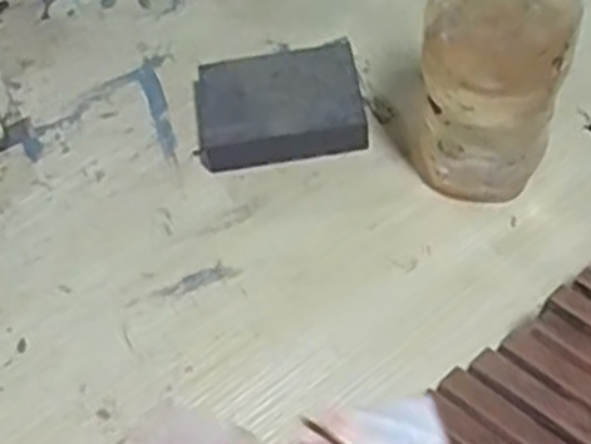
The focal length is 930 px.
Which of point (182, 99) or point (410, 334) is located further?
point (182, 99)

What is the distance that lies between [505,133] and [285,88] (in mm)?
144

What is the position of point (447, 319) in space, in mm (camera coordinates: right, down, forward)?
(82, 52, 500)

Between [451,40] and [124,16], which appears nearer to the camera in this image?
[451,40]

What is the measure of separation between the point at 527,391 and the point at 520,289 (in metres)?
0.11

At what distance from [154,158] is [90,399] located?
15.3 centimetres

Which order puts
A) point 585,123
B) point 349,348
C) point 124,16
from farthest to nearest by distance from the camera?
point 124,16 → point 585,123 → point 349,348

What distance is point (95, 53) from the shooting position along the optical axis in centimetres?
61.7

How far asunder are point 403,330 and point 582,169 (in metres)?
0.15

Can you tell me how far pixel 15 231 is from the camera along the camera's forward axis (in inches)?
21.55

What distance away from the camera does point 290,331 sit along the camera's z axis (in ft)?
1.64

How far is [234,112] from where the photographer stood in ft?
1.84

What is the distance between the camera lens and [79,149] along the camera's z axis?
57.2cm

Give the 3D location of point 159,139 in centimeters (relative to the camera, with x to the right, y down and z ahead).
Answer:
(-8.3, -5.1, 56.8)

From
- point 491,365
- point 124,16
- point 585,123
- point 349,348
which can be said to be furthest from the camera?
point 124,16

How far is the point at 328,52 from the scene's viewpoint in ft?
1.90

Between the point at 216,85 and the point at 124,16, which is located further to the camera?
the point at 124,16

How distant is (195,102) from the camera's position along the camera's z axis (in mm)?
579

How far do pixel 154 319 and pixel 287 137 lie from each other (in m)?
0.13

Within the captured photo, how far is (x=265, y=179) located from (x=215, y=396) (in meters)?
0.14

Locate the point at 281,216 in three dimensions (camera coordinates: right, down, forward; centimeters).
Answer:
(-0.8, -0.3, 53.4)

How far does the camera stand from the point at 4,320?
51.4 centimetres

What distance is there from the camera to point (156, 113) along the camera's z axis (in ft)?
1.91
